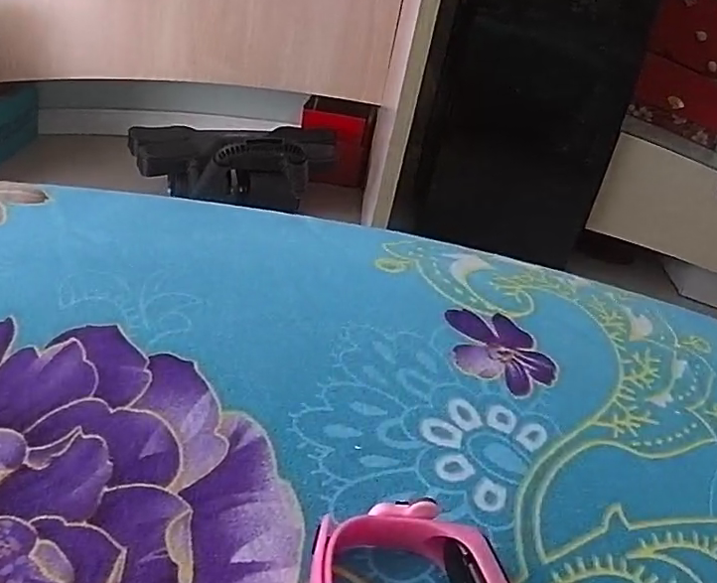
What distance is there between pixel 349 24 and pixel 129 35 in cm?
45.8

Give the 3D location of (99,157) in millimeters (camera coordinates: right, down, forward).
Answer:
(-600, -349, 1352)

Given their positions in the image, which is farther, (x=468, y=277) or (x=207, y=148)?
(x=207, y=148)

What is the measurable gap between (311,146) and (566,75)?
504mm

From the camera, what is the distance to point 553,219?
118.1 cm

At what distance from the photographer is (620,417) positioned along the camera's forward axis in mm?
216

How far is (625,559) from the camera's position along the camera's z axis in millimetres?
165

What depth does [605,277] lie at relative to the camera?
129.4 cm

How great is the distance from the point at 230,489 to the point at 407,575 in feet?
0.182

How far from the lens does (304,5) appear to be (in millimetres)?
1147

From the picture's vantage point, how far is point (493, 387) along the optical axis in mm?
214

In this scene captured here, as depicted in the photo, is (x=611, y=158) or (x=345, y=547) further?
(x=611, y=158)

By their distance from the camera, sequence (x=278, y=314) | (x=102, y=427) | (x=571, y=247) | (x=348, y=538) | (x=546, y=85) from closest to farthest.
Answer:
(x=348, y=538), (x=102, y=427), (x=278, y=314), (x=546, y=85), (x=571, y=247)

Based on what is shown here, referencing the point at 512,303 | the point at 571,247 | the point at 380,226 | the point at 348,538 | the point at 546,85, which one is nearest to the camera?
the point at 348,538

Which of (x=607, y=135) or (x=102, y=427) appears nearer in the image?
(x=102, y=427)

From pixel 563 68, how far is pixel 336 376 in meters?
1.006

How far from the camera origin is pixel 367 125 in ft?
4.237

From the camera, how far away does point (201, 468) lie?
0.166 meters

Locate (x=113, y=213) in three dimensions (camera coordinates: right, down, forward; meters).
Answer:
(-0.117, -0.043, 0.281)

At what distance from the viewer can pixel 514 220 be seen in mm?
1187

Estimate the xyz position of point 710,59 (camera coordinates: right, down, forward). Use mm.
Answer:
(793, -586, 1171)

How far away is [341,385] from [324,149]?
1047 mm

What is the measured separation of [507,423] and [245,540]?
9.9cm
